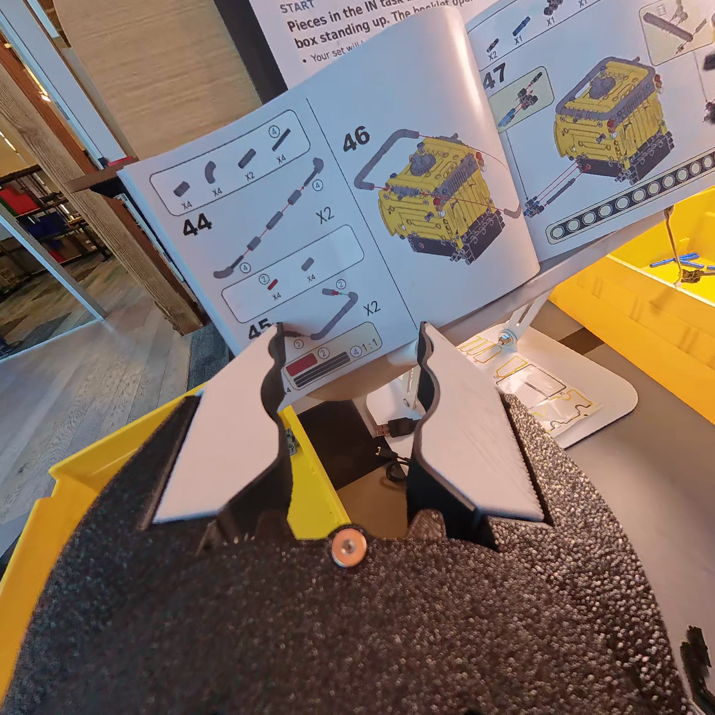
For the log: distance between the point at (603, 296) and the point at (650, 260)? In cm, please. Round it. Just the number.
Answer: 17
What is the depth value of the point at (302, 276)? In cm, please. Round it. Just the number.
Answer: 14
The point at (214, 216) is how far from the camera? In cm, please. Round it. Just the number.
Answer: 13
